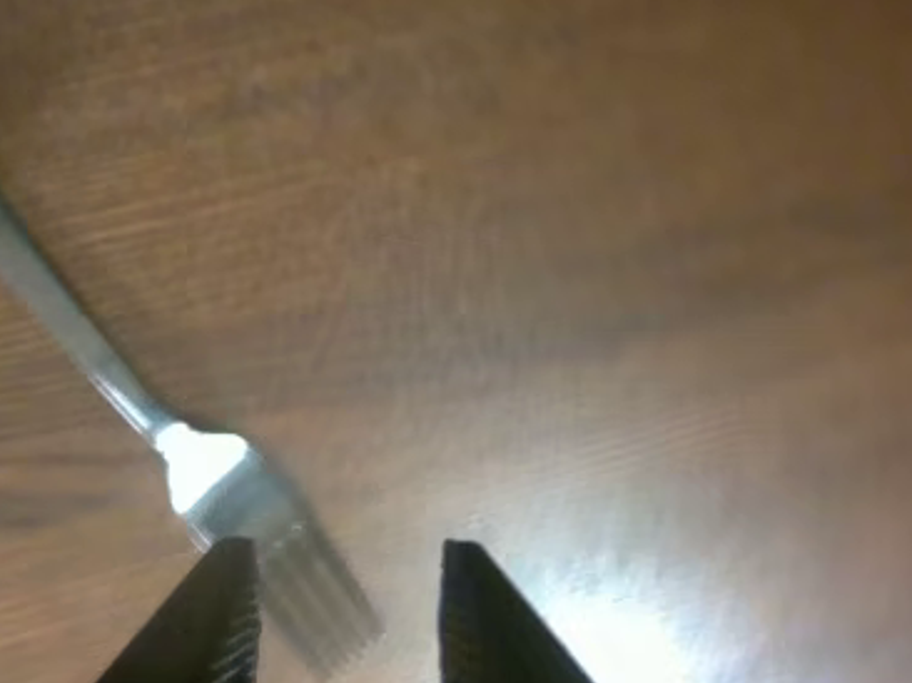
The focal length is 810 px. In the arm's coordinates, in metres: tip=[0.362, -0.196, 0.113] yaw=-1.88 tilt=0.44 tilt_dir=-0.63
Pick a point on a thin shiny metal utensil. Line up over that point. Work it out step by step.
Thin shiny metal utensil: at (232, 497)
Going straight down, the gripper lands at: (276, 407)
Error right in the picture ≈ -0.011 m
Error up in the picture ≈ -0.022 m
Picture right, in the arm's axes = (cos(yaw), sin(yaw)) = (cos(-1.88), sin(-1.88)) = (-0.304, -0.953)
Picture up, in the arm's axes = (-sin(yaw), cos(yaw)) = (0.953, -0.304)
Move = error right × picture right + error up × picture up = -0.011 × (-0.304, -0.953) + (-0.022) × (0.953, -0.304) = (-0.018, 0.017) m
New position = tip + move = (0.362, -0.196) + (-0.018, 0.017) = (0.344, -0.179) m
Length of the move = √((-0.018)² + 0.017²) = 0.025 m
Lined up already (within 0.02 m)? 0.025 ≥ 0.02, so no
